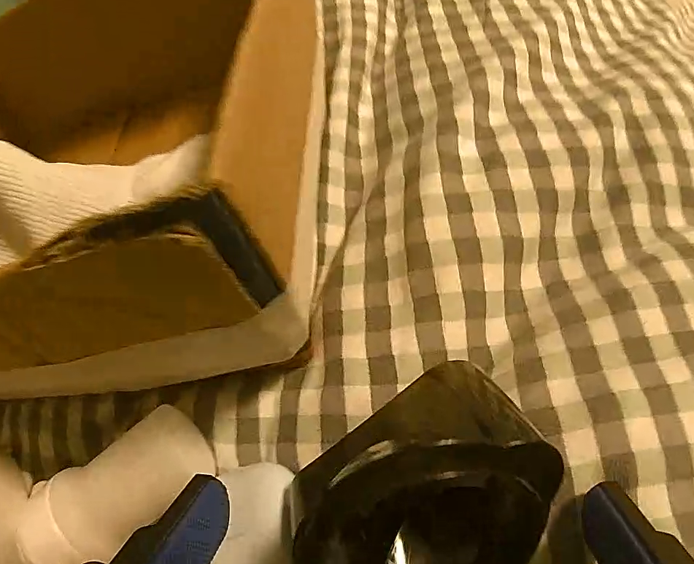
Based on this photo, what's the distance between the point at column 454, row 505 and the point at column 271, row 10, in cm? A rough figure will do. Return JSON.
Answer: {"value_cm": 14}
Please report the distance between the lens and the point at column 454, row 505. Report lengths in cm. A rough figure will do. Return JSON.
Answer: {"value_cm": 9}
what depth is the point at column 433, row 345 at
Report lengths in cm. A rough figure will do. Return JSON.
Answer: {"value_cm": 15}
